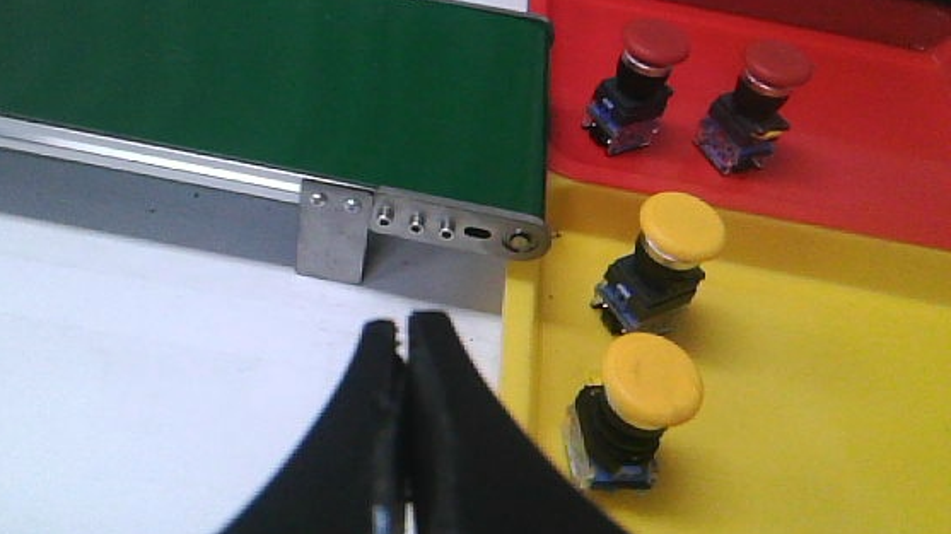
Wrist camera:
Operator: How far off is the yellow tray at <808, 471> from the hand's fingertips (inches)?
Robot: ~13.1 in
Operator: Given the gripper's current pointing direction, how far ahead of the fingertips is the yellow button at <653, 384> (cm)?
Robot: ~16.4 cm
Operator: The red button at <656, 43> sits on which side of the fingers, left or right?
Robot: right
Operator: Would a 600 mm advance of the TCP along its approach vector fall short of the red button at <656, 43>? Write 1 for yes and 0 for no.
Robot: 0
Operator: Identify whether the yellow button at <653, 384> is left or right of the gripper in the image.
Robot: right
